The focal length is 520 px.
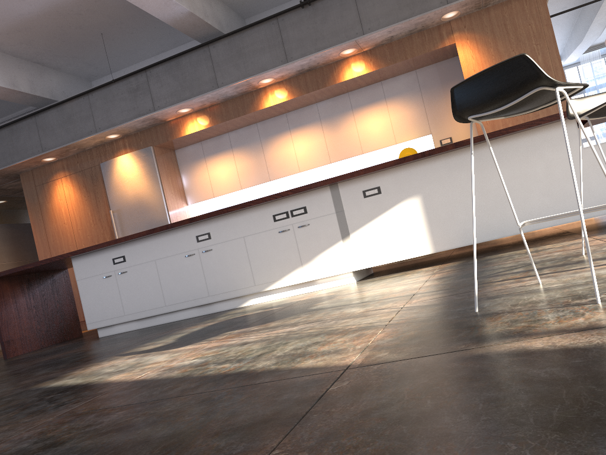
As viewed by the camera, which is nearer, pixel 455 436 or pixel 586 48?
pixel 455 436

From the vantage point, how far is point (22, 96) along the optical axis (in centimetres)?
741

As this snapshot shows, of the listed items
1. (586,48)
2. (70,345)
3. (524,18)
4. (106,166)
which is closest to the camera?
(70,345)

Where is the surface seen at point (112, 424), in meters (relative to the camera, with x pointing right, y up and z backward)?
(-0.62, -0.54, -1.53)

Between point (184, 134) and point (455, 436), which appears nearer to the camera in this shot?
point (455, 436)

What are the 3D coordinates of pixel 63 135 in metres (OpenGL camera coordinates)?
(-3.81, 1.50, -7.62)

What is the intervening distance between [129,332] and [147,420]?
4.27m

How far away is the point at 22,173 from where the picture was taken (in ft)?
27.9

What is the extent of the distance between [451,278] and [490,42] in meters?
4.15

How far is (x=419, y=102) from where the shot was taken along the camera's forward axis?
279 inches

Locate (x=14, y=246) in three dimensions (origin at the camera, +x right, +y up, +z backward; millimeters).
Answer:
(-5591, -129, -9427)

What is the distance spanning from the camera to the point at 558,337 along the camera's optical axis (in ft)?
4.30

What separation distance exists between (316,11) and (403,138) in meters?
2.00

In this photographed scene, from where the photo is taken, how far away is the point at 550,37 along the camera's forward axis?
6.06 m

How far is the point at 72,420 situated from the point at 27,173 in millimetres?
8021

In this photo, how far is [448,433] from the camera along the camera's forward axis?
2.91ft

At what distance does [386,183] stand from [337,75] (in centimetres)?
282

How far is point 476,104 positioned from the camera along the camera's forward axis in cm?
188

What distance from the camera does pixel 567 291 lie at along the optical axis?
191 cm

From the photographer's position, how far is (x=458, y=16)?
20.7ft

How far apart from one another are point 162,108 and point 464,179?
177 inches

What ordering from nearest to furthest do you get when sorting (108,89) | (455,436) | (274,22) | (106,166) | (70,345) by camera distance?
(455,436)
(70,345)
(274,22)
(108,89)
(106,166)

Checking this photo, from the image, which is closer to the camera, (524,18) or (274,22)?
(524,18)
